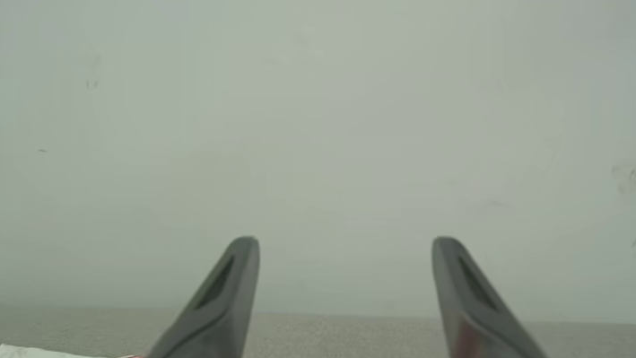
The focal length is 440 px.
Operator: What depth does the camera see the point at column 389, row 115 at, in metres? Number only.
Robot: 0.583
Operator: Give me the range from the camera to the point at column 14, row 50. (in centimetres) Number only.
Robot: 65.5
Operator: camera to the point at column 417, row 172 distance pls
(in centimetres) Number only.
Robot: 59.3
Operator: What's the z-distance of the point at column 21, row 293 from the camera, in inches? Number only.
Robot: 29.7
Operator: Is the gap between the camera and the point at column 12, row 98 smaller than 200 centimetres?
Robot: Yes.
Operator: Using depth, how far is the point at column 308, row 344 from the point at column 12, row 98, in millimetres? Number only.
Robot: 587
